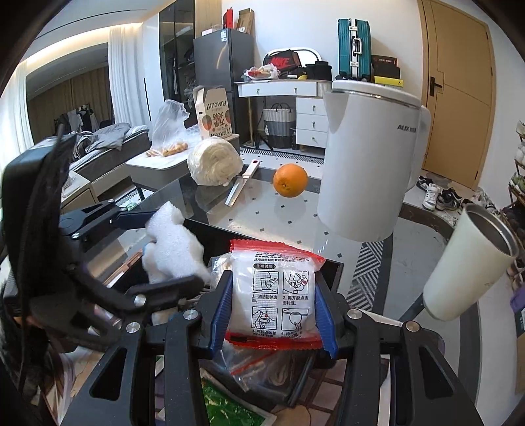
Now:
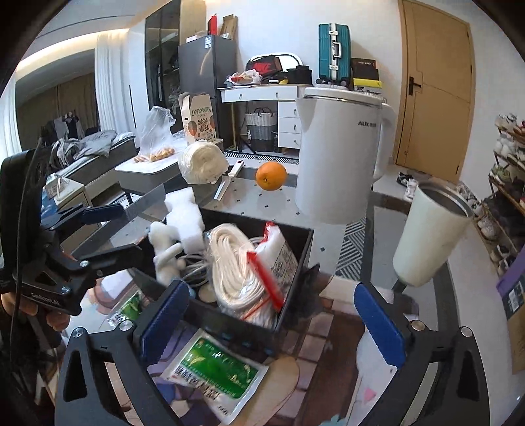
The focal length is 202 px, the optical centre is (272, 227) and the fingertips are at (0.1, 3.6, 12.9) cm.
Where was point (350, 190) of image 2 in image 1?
[382, 205]
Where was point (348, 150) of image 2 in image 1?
[384, 159]
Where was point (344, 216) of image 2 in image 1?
[374, 232]
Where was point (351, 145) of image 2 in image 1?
[388, 153]
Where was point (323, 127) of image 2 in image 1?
[355, 128]
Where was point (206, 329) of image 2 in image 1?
[208, 368]
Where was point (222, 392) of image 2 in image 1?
out of view
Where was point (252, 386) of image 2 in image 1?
out of view
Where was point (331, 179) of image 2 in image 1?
[363, 191]
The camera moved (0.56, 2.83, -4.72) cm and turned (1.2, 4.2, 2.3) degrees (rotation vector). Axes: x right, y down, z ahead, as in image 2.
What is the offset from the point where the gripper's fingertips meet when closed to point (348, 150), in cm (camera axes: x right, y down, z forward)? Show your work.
In image 1: (384, 159)
Lens distortion: too large to triangulate
Estimated depth ≈ 26.6 cm
Right of the camera ≈ 11.2 cm
Down from the camera ≈ -11.2 cm
From the fingertips = (right, down, depth) - fingertips = (11.2, -11.2, 26.6) - (0.1, 3.6, 12.9) = (11.1, -14.8, 13.7) cm
Would closing now pinch that exact spot? no
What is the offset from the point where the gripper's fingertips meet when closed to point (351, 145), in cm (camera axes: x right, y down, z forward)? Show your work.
In image 1: (388, 153)
Lens distortion: too large to triangulate
Estimated depth ≈ 26.0 cm
Right of the camera ≈ 11.6 cm
Down from the camera ≈ -11.8 cm
From the fingertips = (right, down, depth) - fingertips = (11.6, -11.8, 26.0) - (0.1, 3.6, 12.9) = (11.5, -15.4, 13.1) cm
Would closing now pinch that exact spot? no
